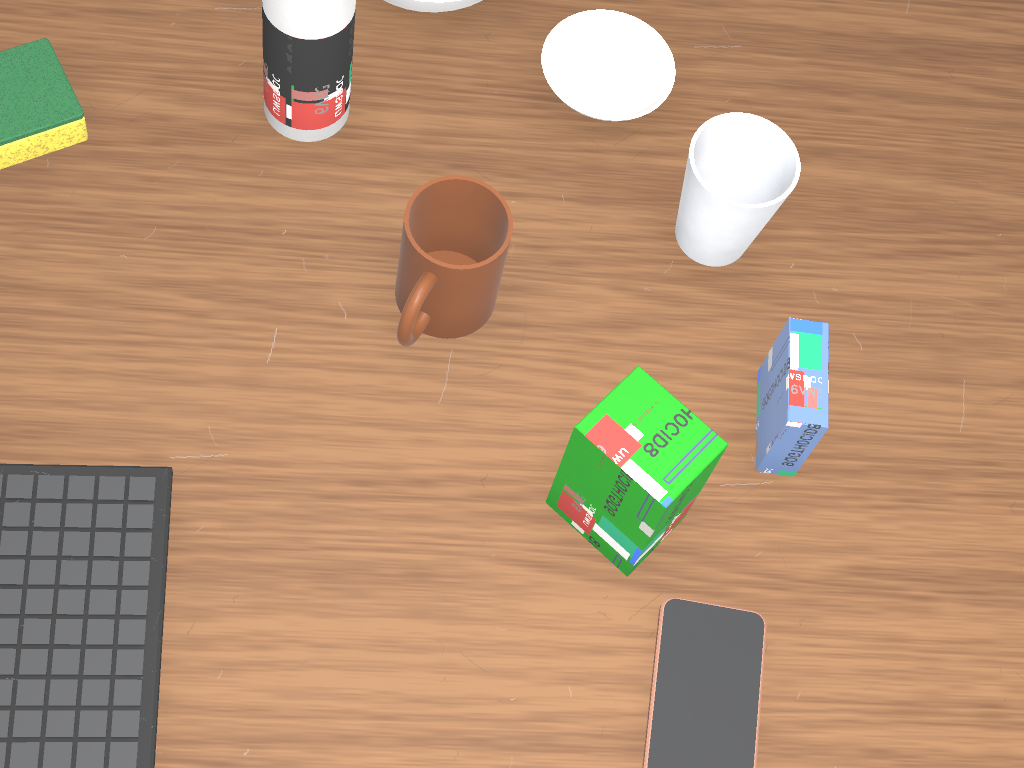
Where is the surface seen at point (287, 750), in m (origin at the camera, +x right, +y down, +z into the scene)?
(-0.137, 0.224, 1.009)

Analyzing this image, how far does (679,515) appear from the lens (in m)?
1.071

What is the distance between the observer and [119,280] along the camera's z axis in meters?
1.135

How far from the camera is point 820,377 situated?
1075 mm

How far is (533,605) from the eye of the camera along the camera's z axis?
1070 mm

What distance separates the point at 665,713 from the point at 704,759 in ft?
0.121

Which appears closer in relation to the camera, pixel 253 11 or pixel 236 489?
pixel 236 489

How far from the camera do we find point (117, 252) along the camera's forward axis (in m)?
1.145

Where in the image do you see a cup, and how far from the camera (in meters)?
(737, 174), 1.188 meters

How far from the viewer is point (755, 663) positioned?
1.063 m

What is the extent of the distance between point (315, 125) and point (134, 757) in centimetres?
46.5

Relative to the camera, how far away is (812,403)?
1.066m

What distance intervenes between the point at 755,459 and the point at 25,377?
49.6cm

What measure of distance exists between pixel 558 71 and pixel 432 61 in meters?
0.096

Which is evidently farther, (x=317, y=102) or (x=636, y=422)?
(x=317, y=102)

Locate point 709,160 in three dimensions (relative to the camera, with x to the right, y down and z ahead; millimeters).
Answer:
(141, -159, 1174)

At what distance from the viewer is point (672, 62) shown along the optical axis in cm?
124.9

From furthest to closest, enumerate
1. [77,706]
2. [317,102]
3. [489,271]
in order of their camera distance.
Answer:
[317,102] > [489,271] > [77,706]

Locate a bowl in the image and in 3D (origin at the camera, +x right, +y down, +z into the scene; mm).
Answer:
(608, 65), at (74, -244, 1263)
